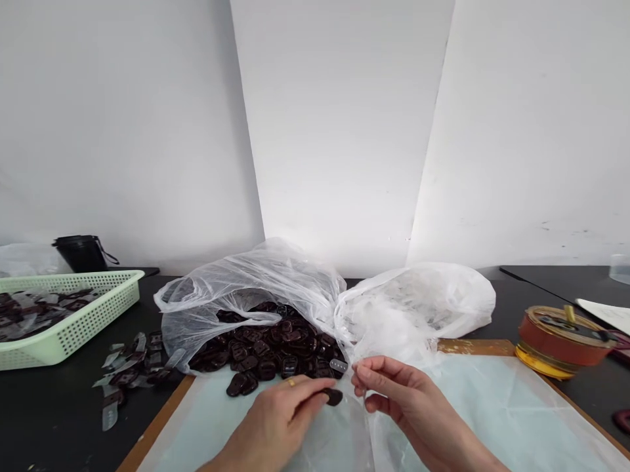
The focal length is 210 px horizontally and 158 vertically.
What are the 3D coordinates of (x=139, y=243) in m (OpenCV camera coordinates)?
(-0.628, 0.035, 0.745)

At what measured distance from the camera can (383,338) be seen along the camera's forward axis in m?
0.350

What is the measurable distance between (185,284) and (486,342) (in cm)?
65.1

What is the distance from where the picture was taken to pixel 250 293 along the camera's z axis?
495 millimetres

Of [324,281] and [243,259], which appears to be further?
[243,259]

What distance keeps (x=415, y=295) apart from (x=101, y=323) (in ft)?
2.258

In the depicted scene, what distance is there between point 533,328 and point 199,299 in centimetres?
58.3

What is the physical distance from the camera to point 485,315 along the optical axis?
37.7 cm

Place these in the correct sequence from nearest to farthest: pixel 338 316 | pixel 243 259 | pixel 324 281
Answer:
pixel 338 316 → pixel 324 281 → pixel 243 259

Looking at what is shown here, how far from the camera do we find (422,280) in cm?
48.5

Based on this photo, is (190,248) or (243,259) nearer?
(243,259)

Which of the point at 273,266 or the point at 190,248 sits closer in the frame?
the point at 273,266

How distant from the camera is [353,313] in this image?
393mm

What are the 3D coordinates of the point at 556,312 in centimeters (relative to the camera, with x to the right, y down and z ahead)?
(39.6, 16.8, 33.5)

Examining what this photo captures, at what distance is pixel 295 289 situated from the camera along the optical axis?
1.388 feet

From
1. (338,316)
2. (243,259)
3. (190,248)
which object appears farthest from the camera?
(190,248)

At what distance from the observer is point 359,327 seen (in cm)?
37.5

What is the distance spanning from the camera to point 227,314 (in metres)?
0.453

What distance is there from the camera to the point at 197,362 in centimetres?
34.4

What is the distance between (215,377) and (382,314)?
12.27 inches

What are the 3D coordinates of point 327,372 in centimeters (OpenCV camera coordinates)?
(2.1, 28.4, 32.0)

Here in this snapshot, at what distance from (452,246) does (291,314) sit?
60.7cm

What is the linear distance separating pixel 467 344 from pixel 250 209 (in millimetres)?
657
